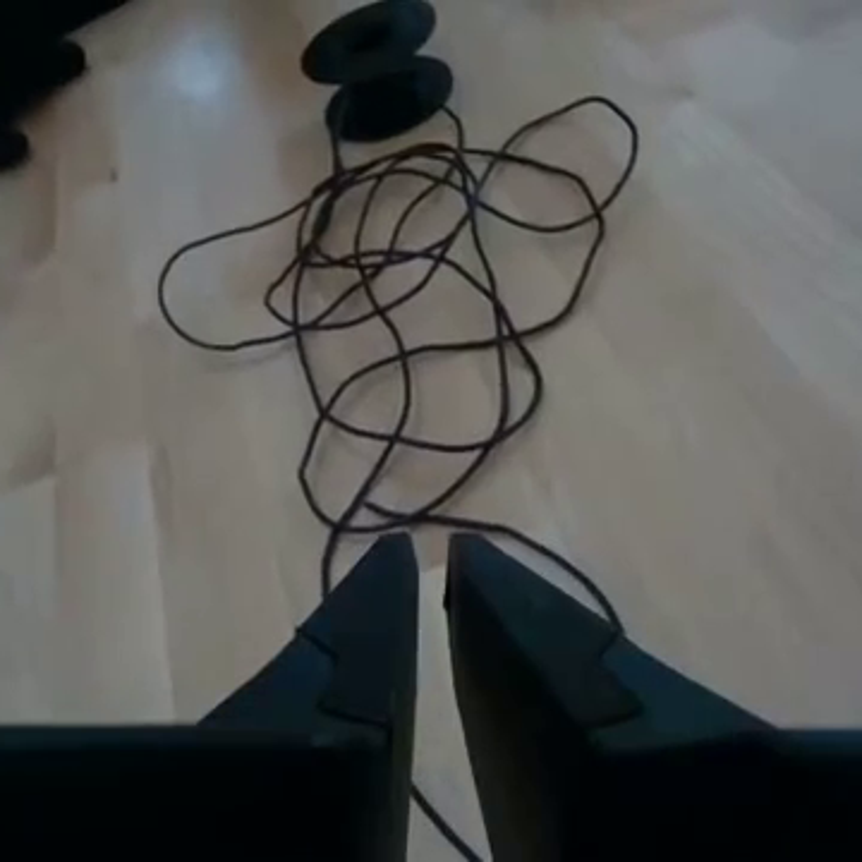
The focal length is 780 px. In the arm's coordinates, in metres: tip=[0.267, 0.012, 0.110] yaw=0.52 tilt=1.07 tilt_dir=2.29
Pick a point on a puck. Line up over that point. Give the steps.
Puck: at (386, 104)
Spot straight below the gripper: (552, 780)
Offset right in the image ≈ -0.031 m
Offset up in the image ≈ 0.305 m
Image right, in the arm's axes = (cos(yaw), sin(yaw)) = (cos(0.52), sin(0.52)) = (0.868, 0.497)
Image up, in the arm's axes = (-sin(yaw), cos(yaw)) = (-0.497, 0.868)
Move = offset right * image right + offset up * image up = -0.031 * (0.868, 0.497) + 0.305 * (-0.497, 0.868) = (-0.178, 0.249) m
New position = tip + move = (0.267, 0.012) + (-0.178, 0.249) = (0.089, 0.261) m
Length of the move = sqrt((-0.178)^2 + 0.249^2) = 0.306 m
Lined up already (within 0.02 m)? 0.306 >= 0.02, so no
